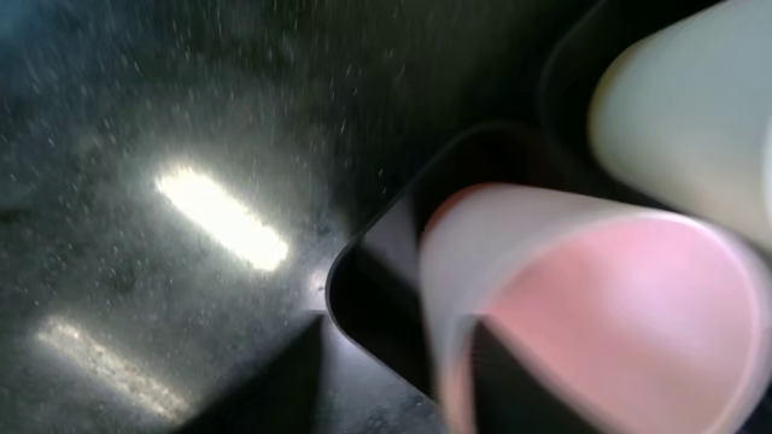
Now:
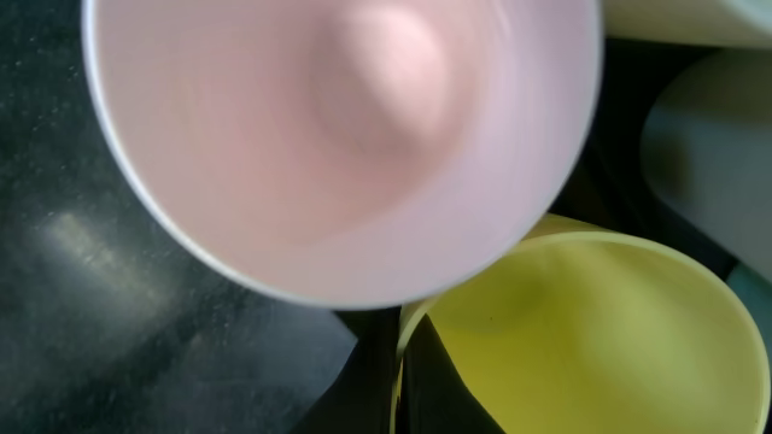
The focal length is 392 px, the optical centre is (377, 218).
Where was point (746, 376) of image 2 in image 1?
out of view
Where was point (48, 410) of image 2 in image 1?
out of view
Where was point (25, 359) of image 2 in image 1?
out of view
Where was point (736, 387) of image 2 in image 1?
out of view
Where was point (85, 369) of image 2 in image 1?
out of view
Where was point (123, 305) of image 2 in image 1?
out of view
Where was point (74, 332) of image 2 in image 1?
out of view
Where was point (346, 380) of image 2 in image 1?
on the gripper
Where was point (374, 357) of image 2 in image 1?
on the gripper
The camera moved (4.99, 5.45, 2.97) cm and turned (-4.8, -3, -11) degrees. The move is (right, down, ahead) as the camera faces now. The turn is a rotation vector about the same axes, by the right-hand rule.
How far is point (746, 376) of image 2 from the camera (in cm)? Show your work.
Match in image 1: out of view, so can't triangulate
Depth: about 8.3 cm
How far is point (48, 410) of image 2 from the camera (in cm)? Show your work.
Match in image 1: out of view, so can't triangulate
Depth: about 18.6 cm
